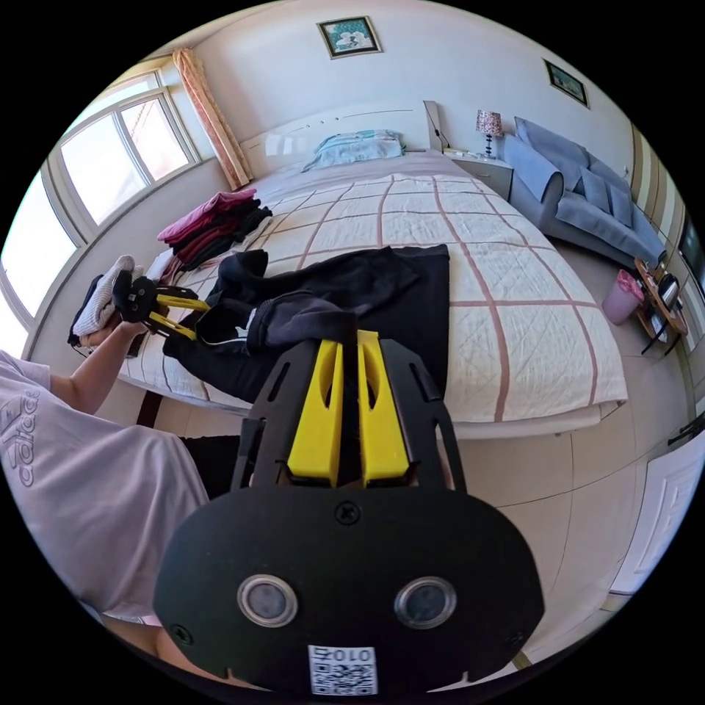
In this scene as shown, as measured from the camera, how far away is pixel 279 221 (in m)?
0.651

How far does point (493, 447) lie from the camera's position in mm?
669

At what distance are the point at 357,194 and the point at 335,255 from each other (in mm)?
467

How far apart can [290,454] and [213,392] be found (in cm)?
43.1

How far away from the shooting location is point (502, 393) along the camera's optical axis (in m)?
0.237

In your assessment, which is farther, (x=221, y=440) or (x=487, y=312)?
(x=221, y=440)

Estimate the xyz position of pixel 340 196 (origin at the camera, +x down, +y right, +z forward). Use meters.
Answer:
(-0.656, -0.053, 0.670)

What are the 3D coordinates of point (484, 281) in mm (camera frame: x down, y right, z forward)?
(-139, 230, 304)

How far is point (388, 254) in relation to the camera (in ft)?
1.128

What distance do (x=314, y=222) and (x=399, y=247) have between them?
33.6 cm

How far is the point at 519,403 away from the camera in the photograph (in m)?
0.232

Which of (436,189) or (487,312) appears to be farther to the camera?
(436,189)

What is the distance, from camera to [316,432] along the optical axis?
0.228 ft

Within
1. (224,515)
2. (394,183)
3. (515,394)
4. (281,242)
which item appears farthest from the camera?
(394,183)

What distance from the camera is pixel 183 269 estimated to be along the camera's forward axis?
58.8cm

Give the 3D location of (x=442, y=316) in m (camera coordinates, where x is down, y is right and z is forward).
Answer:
(-0.065, 0.131, 0.282)

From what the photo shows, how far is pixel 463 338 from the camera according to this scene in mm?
264

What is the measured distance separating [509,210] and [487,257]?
0.376 m

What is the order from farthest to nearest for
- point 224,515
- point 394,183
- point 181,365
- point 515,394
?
1. point 394,183
2. point 181,365
3. point 515,394
4. point 224,515

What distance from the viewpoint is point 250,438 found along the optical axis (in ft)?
0.221

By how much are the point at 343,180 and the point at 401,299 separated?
3.251ft

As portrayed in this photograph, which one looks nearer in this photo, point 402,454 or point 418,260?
point 402,454

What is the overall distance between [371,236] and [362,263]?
168mm
